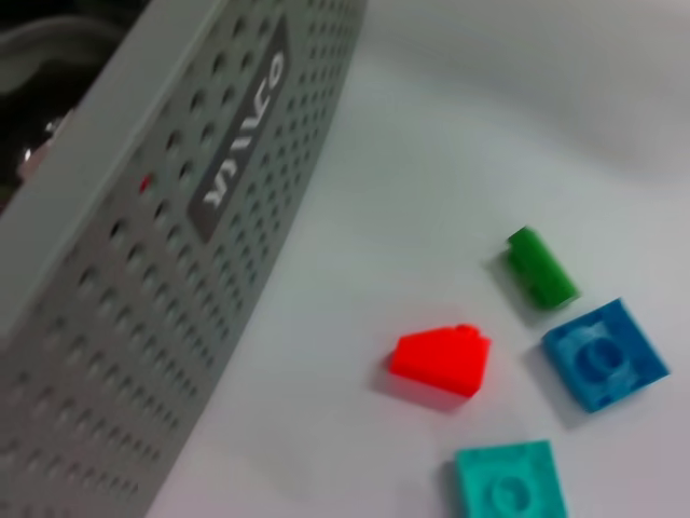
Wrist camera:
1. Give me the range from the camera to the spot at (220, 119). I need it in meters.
Estimated at 0.141 m.
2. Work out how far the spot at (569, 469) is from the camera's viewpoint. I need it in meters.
The camera is 0.230 m from the spot at (569, 469).
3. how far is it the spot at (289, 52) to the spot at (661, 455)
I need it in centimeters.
It comes to 18.6 cm.
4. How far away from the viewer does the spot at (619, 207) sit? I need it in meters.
It's about 0.274 m away.
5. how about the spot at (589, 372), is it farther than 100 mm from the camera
yes
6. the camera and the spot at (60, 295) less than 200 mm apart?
yes
